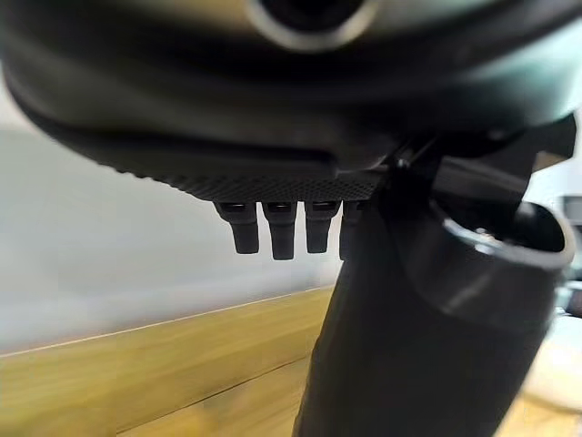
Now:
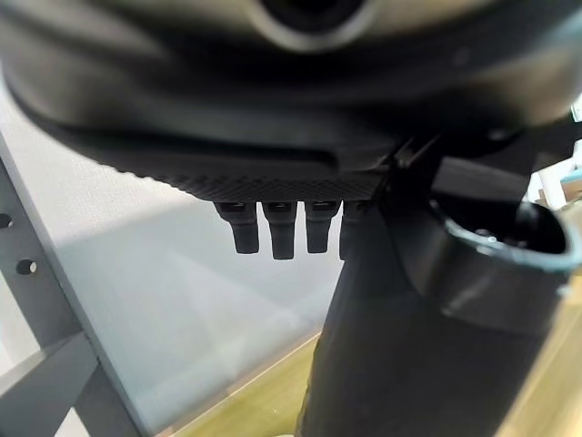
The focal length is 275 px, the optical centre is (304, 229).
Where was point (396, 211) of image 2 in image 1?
on the gripper
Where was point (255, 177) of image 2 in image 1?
on the gripper
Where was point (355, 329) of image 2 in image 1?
on the gripper
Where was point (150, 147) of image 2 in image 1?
on the gripper
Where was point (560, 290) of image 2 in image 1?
on the gripper
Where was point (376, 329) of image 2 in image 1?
on the gripper
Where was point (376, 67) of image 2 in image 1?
on the gripper
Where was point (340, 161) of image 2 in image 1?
on the gripper
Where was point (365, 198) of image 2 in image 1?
on the gripper
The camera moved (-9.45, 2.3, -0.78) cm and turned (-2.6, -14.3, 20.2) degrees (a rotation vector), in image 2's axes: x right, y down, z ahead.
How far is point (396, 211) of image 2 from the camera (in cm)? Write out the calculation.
Match in image 1: it moves with the camera, so can't triangulate
Estimated depth ≈ 5.6 cm
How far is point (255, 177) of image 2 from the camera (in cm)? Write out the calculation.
Match in image 1: it moves with the camera, so can't triangulate
Estimated depth ≈ 7.3 cm
